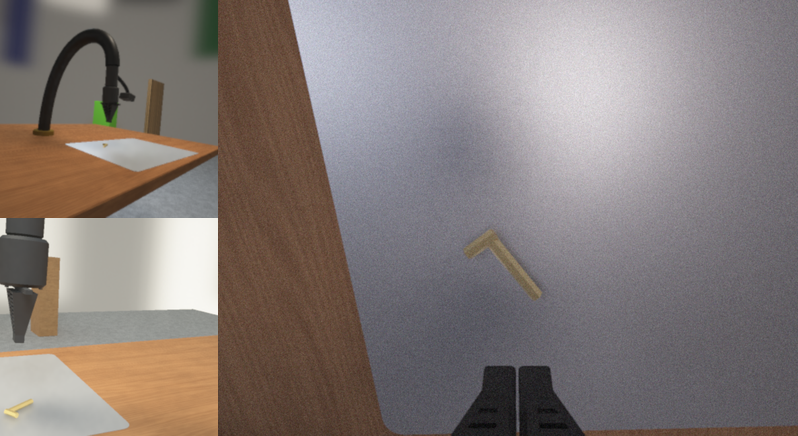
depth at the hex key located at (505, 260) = 7 in
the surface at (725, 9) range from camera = 6 in
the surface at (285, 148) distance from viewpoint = 7 in
